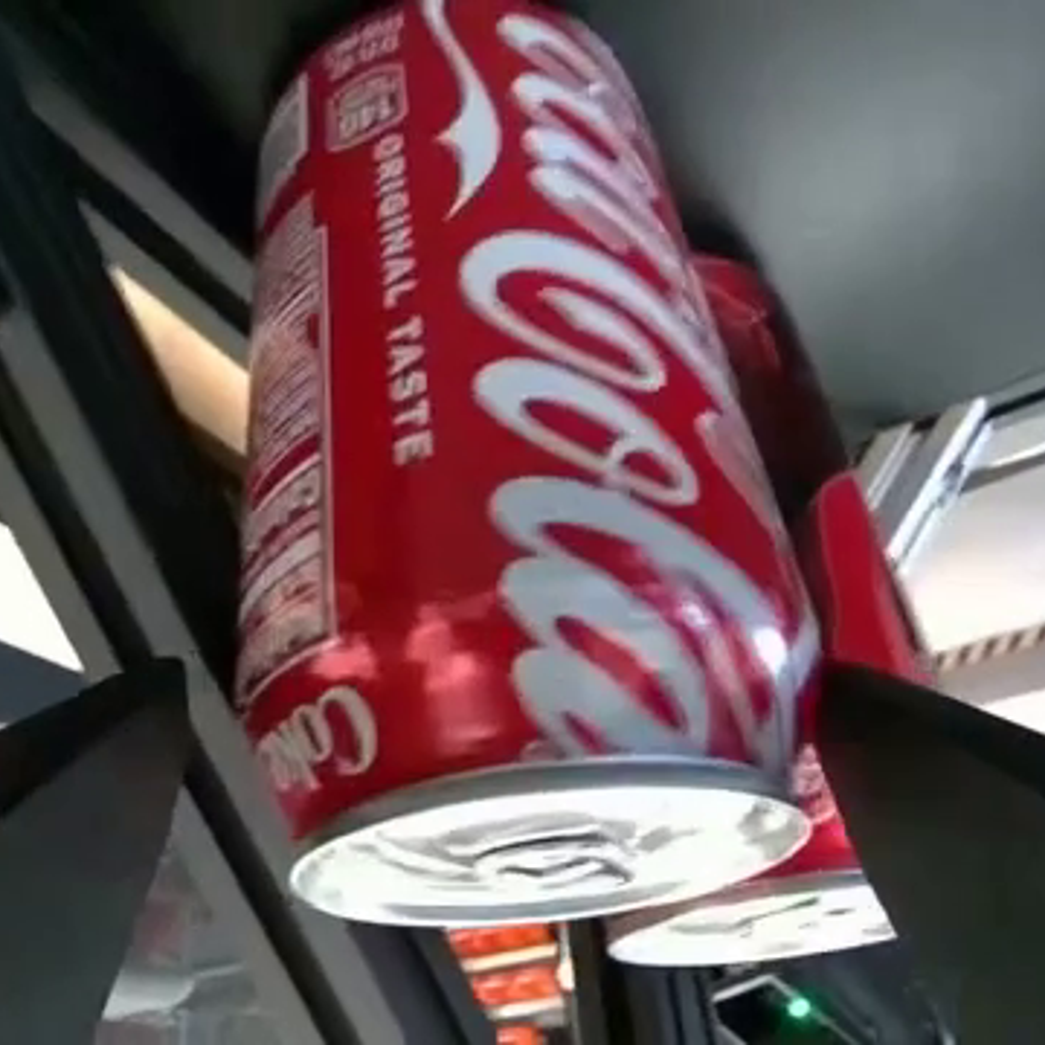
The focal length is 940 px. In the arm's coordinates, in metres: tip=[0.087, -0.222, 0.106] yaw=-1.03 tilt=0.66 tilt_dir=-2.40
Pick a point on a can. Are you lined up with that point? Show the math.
Can: at (529, 622)
Going straight down, the gripper lands at: (498, 700)
Error right in the image: about 0.001 m
Error up in the image: about 0.024 m
Image right, in the arm's axes = (cos(yaw), sin(yaw)) = (cos(-1.03), sin(-1.03)) = (0.515, -0.857)
Image up, in the arm's axes = (-sin(yaw), cos(yaw)) = (0.857, 0.515)
Move = error right * image right + error up * image up = 0.001 * (0.515, -0.857) + 0.024 * (0.857, 0.515) = (0.021, 0.012) m
New position = tip + move = (0.087, -0.222) + (0.021, 0.012) = (0.108, -0.210) m
Length of the move = sqrt(0.021^2 + 0.012^2) = 0.024 m
Lined up (within 0.02 m)? 0.024 >= 0.02, so no
